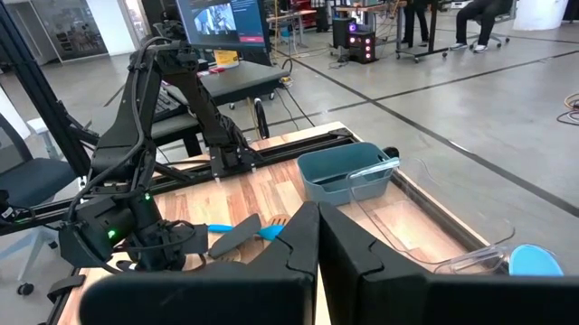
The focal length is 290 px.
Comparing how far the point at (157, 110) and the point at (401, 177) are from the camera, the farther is the point at (157, 110).
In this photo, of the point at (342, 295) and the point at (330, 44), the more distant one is the point at (330, 44).
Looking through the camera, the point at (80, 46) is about 5708 millimeters away.
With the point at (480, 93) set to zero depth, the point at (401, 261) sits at -3233 millimeters.
